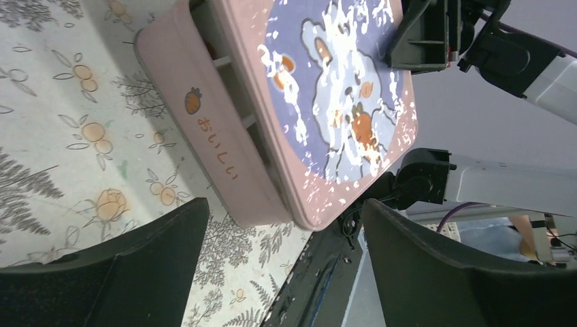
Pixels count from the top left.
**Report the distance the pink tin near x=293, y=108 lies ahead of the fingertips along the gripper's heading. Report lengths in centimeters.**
7.1

